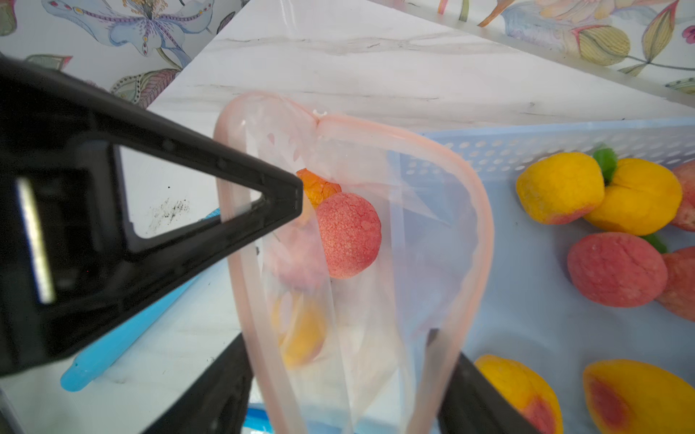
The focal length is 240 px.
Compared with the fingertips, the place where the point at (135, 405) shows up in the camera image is lower.
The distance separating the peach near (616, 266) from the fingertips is 25 centimeters.
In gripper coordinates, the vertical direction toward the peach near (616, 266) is down.
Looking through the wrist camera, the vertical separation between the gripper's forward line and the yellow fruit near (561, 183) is 1 centimeter up.
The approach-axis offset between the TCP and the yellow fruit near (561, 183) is 14 centimeters.
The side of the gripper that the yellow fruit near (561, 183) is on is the right.
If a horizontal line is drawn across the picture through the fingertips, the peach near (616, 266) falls above it.
